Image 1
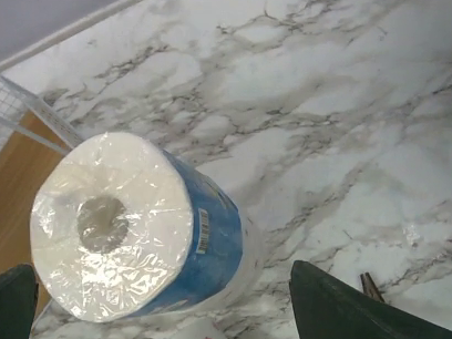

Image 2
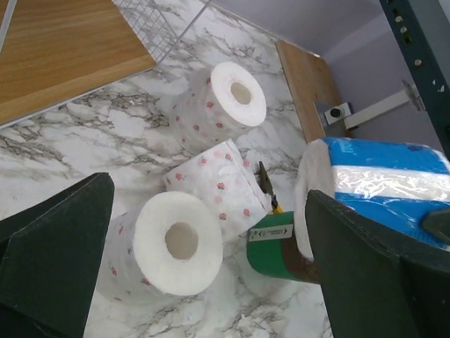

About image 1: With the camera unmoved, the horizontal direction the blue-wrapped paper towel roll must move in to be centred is right.
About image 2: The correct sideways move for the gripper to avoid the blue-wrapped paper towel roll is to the left.
